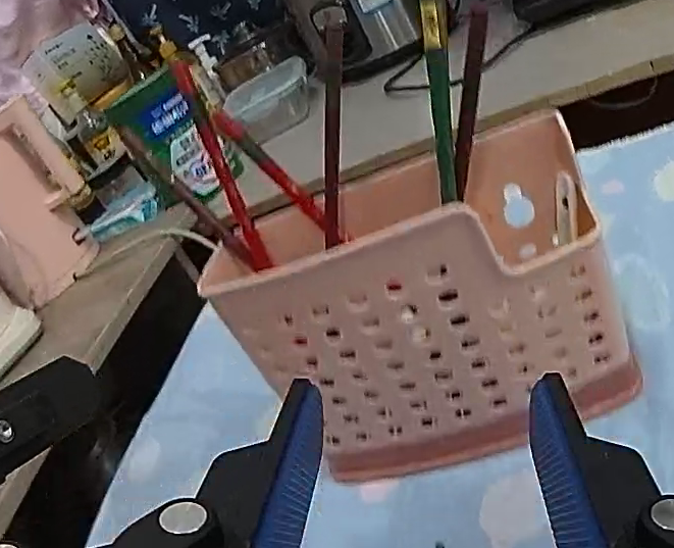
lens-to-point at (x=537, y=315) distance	278 millimetres
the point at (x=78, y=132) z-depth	1093 millimetres
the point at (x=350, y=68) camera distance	937 millimetres
